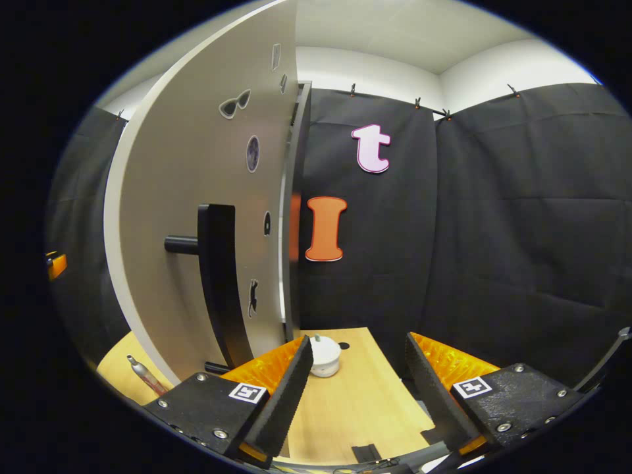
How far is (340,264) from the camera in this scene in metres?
1.014

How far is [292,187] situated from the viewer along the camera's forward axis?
44.5cm

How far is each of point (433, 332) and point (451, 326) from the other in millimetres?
155

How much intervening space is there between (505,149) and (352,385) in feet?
3.974

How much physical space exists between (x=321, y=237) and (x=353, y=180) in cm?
35.0

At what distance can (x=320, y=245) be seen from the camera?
100.0 centimetres

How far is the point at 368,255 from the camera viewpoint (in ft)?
3.326

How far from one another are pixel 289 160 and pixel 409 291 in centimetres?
97.7

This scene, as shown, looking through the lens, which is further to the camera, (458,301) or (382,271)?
(382,271)

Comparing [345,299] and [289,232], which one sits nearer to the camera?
[289,232]

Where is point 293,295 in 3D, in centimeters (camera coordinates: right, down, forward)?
(-6.0, 16.9, 51.9)

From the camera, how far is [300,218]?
0.980m

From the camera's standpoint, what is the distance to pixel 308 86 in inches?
15.87

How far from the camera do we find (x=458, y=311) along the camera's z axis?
30.49 inches

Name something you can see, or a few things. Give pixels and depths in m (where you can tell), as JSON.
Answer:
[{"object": "pen", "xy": [145, 375]}, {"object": "door handle", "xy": [220, 283]}, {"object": "small white pot", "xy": [324, 355], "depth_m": 0.590}]

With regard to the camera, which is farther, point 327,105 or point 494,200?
point 327,105

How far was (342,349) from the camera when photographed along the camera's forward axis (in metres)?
0.794

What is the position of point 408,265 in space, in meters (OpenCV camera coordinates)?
(0.480, 0.172, 1.018)
